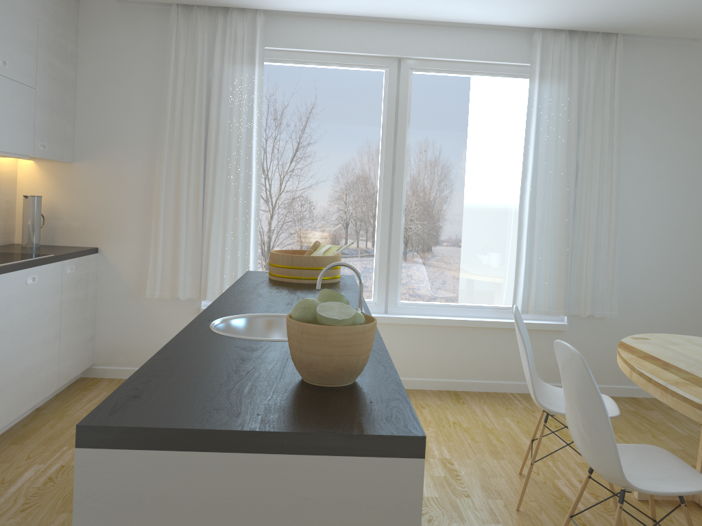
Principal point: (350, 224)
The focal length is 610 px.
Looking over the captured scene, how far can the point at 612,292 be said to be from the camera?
450 cm

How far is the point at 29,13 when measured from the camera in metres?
3.63

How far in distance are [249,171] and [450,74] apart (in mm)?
1672

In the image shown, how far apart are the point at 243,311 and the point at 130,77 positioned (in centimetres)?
287

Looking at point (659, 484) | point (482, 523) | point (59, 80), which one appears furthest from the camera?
point (59, 80)

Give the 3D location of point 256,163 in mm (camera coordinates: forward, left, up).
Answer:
(4398, 683, 446)

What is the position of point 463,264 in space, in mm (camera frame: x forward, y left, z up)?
(4618, -858, -299)

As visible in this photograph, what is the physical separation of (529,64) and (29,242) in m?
3.78

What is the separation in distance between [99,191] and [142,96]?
755mm

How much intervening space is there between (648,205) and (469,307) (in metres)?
1.54

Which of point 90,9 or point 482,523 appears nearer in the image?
point 482,523

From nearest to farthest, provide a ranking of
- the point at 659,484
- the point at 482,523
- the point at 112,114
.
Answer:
the point at 659,484 < the point at 482,523 < the point at 112,114

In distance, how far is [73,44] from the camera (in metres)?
4.26

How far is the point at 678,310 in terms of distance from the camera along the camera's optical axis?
15.2 ft

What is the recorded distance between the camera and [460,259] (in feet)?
15.1

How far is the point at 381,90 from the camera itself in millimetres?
4544

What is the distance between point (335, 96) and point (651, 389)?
297 centimetres

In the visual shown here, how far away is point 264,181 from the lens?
4525 millimetres

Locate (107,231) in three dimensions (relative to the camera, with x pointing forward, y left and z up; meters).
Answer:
(4.39, 1.76, -0.05)

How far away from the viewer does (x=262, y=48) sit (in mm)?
4387

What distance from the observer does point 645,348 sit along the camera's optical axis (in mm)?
2934

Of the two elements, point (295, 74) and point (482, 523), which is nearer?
point (482, 523)
